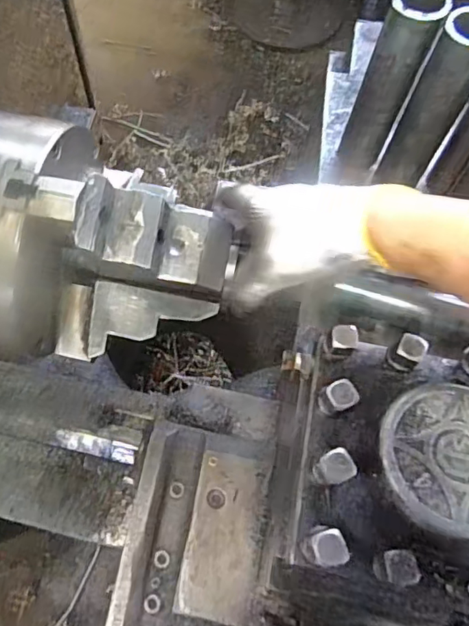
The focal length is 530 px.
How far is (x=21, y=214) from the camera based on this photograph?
1.172 ft

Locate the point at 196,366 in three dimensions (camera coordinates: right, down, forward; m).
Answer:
(-0.102, 0.132, 1.350)

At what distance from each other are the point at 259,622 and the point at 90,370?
0.327 m

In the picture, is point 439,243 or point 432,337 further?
point 432,337

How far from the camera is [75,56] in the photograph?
82.0cm

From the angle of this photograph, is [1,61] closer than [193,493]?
No

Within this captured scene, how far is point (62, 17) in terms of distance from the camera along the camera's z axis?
2.458 ft

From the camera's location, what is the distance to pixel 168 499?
51.7cm

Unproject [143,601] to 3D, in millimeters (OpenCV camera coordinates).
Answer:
(-83, 253, 481)

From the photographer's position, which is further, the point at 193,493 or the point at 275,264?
the point at 193,493

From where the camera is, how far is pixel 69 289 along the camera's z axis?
45.8 cm

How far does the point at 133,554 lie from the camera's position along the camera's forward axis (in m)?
0.490

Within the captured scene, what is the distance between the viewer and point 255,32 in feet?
6.283

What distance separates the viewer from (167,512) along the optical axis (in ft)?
1.680

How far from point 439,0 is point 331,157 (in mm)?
194

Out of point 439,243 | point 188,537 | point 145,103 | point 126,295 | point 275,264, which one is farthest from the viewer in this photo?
point 145,103

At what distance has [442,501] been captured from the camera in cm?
31.4

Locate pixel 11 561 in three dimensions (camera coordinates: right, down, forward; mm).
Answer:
(-531, 585, 1239)

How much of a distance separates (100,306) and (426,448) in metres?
0.265

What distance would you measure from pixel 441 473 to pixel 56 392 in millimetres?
384

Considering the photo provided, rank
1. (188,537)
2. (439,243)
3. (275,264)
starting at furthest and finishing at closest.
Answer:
(188,537) → (275,264) → (439,243)

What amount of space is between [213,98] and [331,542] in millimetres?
1735

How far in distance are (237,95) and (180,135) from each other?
0.276 m
